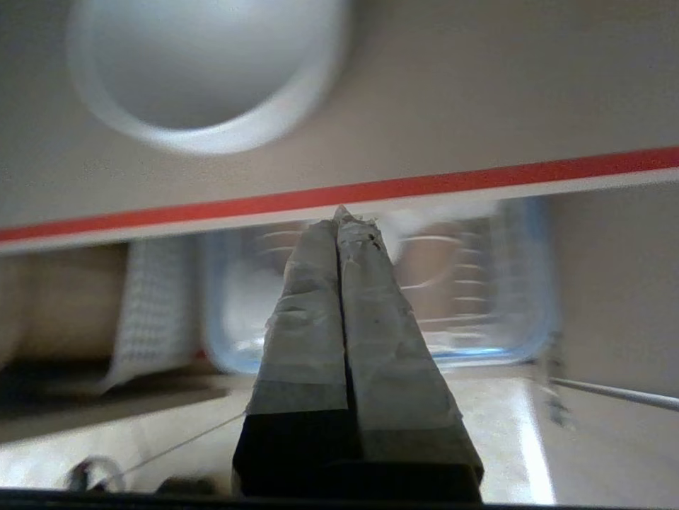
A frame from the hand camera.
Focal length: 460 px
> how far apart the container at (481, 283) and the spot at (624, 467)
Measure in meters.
0.166 m
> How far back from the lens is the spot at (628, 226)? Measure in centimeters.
29.1 cm
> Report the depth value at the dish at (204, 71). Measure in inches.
8.8 in
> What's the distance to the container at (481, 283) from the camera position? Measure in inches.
15.4 in
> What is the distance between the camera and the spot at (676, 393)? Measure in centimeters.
26.5 cm
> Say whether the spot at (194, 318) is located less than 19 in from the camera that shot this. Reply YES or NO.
NO
